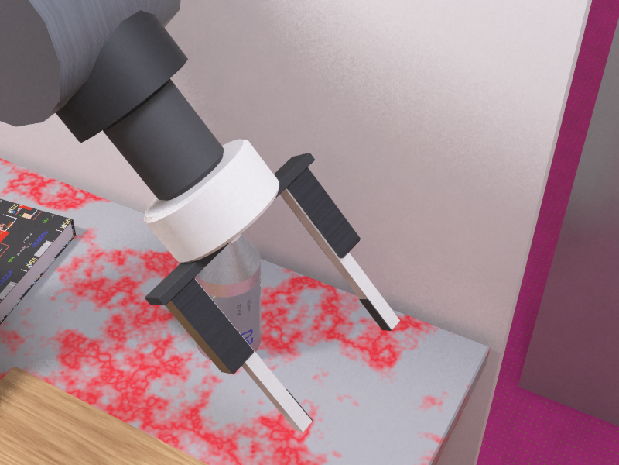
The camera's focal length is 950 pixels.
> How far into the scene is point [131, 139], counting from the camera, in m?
0.511
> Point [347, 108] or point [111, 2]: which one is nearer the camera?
point [111, 2]
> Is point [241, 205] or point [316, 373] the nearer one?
point [241, 205]
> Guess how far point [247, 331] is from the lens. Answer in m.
0.879
